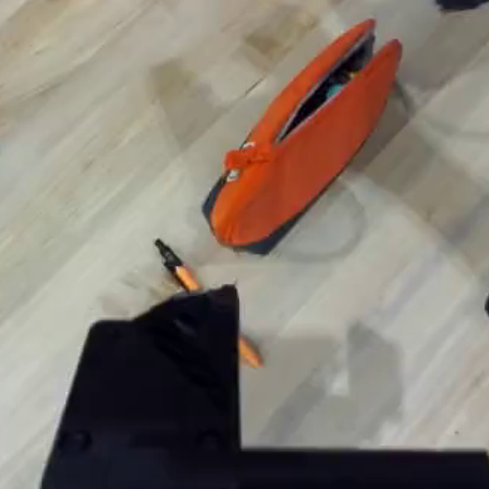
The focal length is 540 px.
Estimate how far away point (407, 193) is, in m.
0.518
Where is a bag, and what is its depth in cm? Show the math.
Pixel: (305, 135)
Edges: (217, 239), (389, 40)
Span in the image = sqrt((389 - 217)**2 + (239 - 40)**2) = 263 px
Real span ~ 22.2 cm
Distance = focal length * real span / span in the image = 540 * 22.2 / 263 = 45.6 cm
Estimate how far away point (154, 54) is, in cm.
54.0
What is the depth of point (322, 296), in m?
0.495
